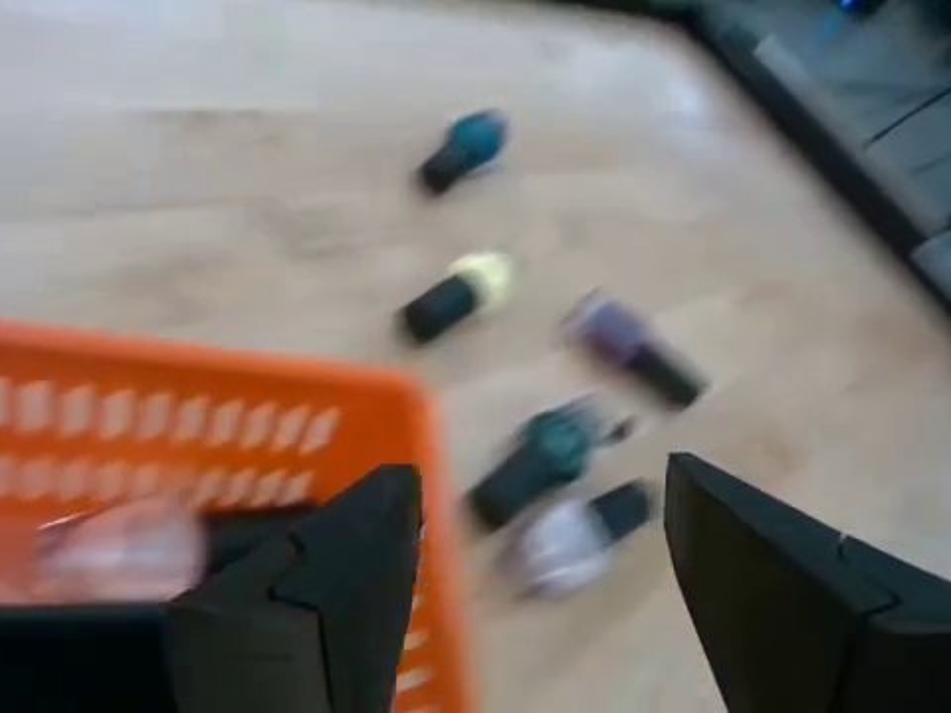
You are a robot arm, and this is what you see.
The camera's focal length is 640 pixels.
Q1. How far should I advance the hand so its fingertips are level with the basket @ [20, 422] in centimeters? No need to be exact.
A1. 2

